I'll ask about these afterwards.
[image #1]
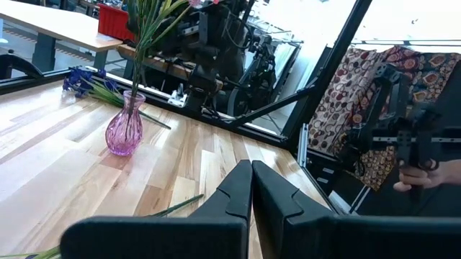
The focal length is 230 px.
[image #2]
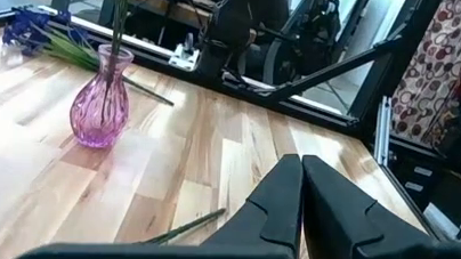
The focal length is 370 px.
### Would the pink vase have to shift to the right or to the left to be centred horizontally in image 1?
right

